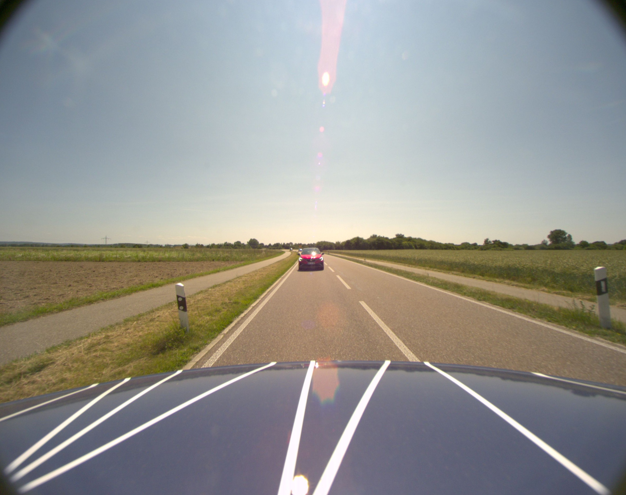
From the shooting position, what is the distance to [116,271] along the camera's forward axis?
2014cm

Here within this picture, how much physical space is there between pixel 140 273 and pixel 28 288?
646 cm

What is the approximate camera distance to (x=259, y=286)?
9.66m

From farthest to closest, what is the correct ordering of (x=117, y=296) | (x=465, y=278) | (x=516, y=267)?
1. (x=465, y=278)
2. (x=516, y=267)
3. (x=117, y=296)

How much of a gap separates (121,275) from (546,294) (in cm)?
2636

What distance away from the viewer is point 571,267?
11.6 metres

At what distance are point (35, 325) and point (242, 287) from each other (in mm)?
5931

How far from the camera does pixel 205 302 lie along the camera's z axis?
737 centimetres

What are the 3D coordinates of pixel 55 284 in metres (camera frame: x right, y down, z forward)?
(-14.65, 2.10, 12.61)

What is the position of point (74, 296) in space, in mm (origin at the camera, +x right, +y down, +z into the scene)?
(-10878, 2210, 10089)

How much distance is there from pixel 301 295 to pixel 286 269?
31.7 ft

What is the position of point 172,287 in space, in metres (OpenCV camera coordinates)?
(-7.37, 2.10, 11.60)

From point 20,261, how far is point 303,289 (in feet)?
143

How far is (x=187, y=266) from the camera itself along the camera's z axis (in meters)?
24.7

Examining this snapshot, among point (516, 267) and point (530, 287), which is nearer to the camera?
point (530, 287)

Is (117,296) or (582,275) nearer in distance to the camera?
(117,296)

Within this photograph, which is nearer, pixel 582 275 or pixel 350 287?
pixel 350 287

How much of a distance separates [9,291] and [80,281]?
2834 mm

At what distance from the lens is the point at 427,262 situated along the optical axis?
22782 mm

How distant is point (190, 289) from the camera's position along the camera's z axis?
1112 cm

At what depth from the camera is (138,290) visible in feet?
33.5

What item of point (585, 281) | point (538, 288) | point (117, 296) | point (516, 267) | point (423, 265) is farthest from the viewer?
point (423, 265)

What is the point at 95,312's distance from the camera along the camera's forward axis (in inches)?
280
